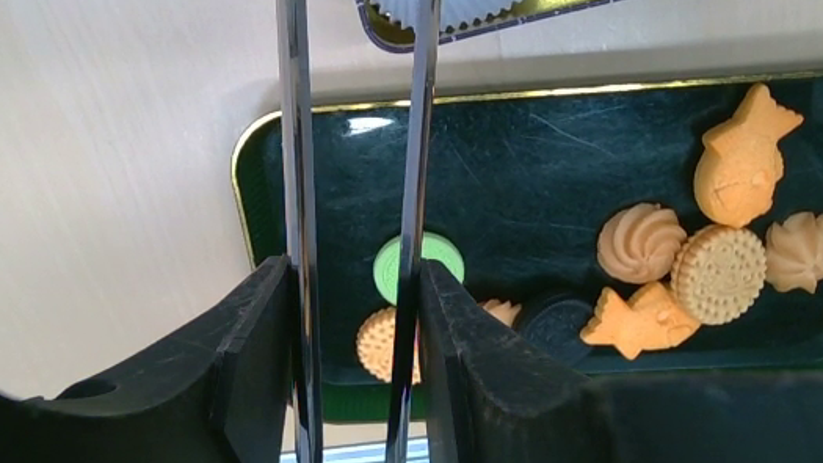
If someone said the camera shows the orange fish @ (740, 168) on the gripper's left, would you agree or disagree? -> disagree
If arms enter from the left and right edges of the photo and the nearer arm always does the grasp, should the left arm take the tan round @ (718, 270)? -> no
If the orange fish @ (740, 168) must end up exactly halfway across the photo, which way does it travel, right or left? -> left
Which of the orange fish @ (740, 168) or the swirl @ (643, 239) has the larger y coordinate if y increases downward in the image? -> the swirl
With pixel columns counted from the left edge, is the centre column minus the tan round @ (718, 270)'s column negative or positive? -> negative
